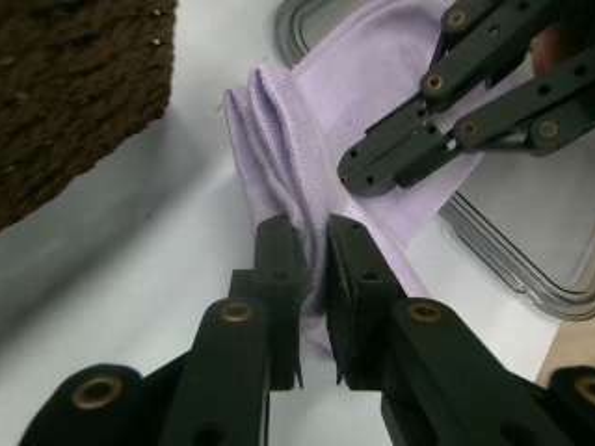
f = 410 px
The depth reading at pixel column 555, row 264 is 19.5 cm.
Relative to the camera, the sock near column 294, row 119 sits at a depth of 9.8 cm.
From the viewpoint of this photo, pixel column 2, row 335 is 11.6 cm away.
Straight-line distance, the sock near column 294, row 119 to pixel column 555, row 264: 16.1 cm.
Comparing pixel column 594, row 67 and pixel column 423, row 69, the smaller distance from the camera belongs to pixel column 594, row 67.
